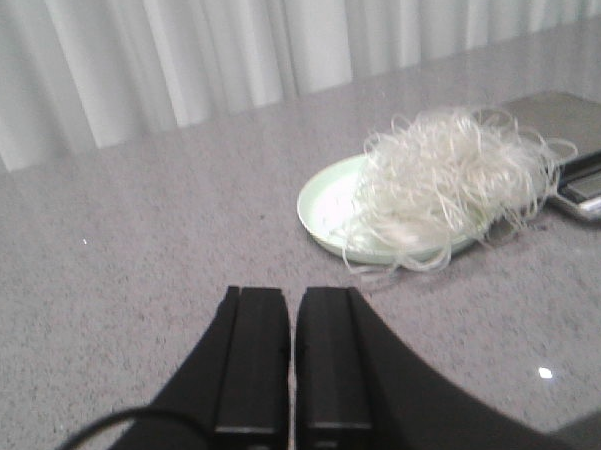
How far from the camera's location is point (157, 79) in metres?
0.759

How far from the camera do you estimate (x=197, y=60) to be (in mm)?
759

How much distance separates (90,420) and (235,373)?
0.952 ft

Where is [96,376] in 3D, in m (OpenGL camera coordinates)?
(-0.146, -0.108, -0.357)

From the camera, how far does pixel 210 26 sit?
0.750 m

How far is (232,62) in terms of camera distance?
31.00 inches

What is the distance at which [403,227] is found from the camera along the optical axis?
0.393 meters

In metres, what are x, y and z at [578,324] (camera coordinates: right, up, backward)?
(0.182, -0.065, -0.329)

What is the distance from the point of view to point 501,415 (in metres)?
0.069

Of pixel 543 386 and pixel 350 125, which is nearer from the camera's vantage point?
pixel 543 386

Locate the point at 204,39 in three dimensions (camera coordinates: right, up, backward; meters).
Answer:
(-0.149, 0.289, -0.754)

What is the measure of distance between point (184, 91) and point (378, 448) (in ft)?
2.477

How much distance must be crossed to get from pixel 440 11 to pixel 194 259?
660mm

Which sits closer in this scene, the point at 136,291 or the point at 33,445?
the point at 33,445

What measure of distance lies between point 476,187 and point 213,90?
1.715 ft

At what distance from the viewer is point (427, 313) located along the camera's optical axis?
0.359 m

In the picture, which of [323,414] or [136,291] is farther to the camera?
[136,291]

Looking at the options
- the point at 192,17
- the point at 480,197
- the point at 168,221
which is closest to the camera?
the point at 480,197

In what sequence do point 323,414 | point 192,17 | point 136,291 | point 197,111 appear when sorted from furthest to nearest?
point 197,111 → point 192,17 → point 136,291 → point 323,414

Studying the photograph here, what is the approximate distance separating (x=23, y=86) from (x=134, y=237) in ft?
1.202

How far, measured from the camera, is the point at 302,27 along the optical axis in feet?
2.597

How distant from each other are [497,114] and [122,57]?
53.9cm

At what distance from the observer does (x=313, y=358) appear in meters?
0.091
